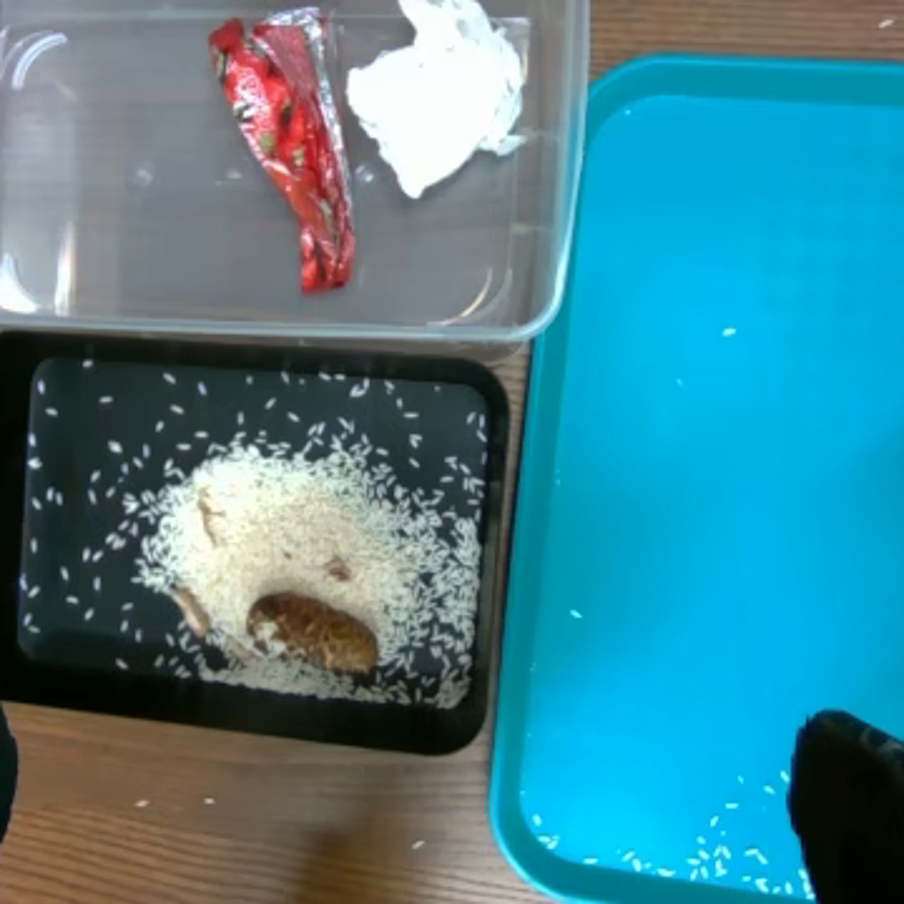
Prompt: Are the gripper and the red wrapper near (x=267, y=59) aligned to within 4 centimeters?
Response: No.

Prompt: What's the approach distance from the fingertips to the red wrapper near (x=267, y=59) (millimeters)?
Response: Around 362 millimeters.

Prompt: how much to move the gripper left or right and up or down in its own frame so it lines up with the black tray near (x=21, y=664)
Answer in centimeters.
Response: 20.7 centimeters to the left and 22.2 centimeters down.

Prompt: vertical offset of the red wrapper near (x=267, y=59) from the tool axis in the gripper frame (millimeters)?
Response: 71 millimeters up.

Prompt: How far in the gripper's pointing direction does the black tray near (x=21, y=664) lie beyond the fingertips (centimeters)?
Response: Around 27.1 centimeters.

